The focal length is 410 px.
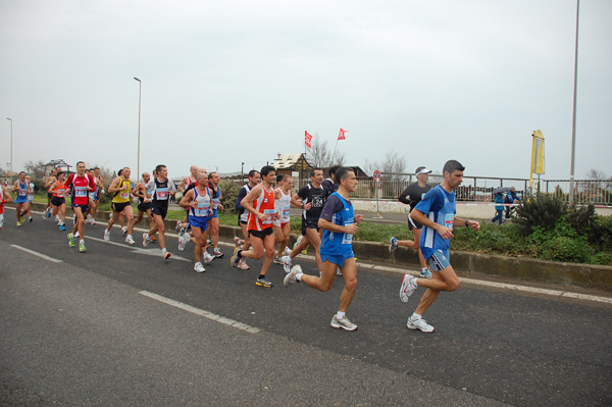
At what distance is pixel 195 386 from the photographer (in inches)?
128

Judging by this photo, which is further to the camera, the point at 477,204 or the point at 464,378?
the point at 477,204

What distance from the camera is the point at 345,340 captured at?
13.8 feet

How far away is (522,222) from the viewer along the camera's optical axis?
782 centimetres

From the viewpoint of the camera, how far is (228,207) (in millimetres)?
16016

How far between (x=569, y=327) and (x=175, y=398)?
4128mm

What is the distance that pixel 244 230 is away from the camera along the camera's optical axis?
27.3 feet

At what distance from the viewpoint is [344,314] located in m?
4.53

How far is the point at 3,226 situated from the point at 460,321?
15.8 m

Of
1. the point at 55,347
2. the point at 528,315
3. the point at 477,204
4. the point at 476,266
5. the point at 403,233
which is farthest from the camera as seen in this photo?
the point at 477,204

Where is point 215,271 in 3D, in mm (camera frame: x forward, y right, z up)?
(7555, -1655, -1253)

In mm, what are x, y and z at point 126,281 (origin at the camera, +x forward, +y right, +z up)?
(6770, -2940, -1273)

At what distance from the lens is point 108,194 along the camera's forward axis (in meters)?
22.3

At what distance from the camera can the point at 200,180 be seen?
25.2 ft

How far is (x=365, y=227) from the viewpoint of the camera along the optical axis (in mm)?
10414

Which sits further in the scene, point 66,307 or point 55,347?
point 66,307

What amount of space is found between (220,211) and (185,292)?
409 inches

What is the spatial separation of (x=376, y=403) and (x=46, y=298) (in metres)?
4.91

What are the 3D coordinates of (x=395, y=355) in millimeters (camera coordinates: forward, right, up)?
(3818, 827, -1408)

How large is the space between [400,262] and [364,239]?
4.11 ft

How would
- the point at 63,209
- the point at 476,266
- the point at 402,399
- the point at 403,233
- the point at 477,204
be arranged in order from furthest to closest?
the point at 477,204 → the point at 63,209 → the point at 403,233 → the point at 476,266 → the point at 402,399

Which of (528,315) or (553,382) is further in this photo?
(528,315)

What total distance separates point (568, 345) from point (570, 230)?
3951 millimetres
